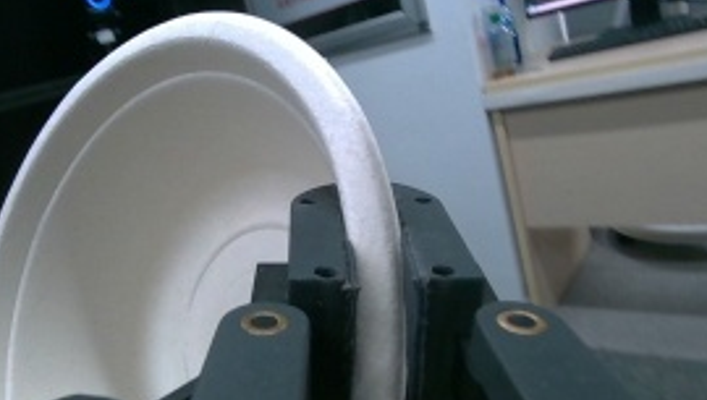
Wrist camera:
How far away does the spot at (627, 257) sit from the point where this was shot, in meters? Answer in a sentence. From the viewpoint of this photo, the spot at (627, 257) is 1.933 m away.
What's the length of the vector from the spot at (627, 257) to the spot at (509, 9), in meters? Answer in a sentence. In the real scene, the spot at (627, 257) and the spot at (509, 9) are separated by 0.952 m, point to point.
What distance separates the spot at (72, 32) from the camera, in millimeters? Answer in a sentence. The spot at (72, 32) is at a depth of 1388 mm.
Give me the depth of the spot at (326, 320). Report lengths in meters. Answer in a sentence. From where the picture was taken, the spot at (326, 320) is about 0.078 m away.
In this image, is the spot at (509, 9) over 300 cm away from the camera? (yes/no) no
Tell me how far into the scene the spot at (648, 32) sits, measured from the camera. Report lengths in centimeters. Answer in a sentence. Looking through the camera, the spot at (648, 32) is about 150.0 cm away.
